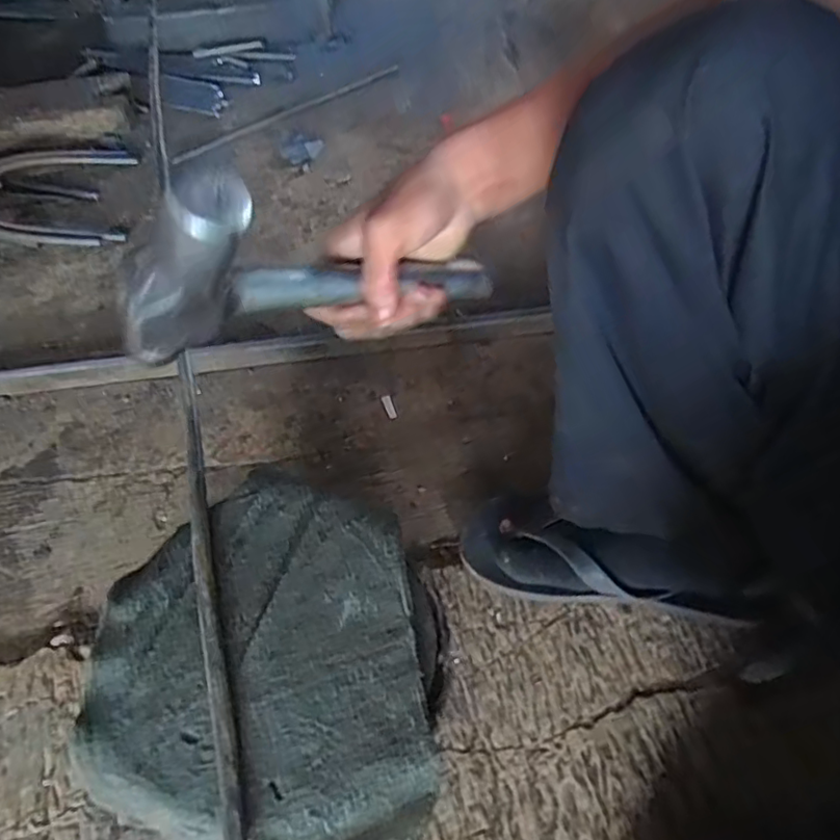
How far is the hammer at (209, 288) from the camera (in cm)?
38.6
